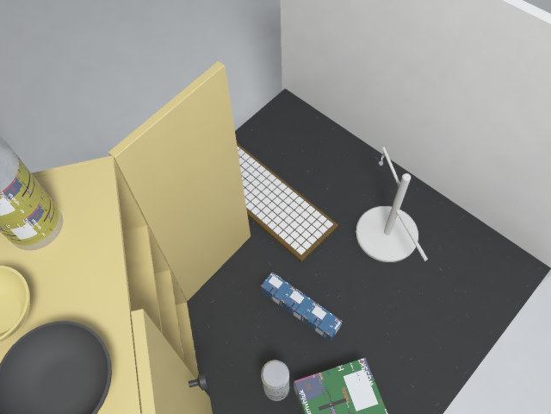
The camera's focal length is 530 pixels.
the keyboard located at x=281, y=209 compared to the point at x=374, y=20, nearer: the point at x=374, y=20
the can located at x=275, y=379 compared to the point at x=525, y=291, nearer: the can located at x=275, y=379
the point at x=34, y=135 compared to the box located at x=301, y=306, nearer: the box located at x=301, y=306
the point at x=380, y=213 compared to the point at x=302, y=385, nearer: the point at x=302, y=385
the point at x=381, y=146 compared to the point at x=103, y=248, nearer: the point at x=103, y=248
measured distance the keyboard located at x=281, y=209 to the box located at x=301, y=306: 10.2 inches
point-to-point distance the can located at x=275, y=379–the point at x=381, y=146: 26.3 inches
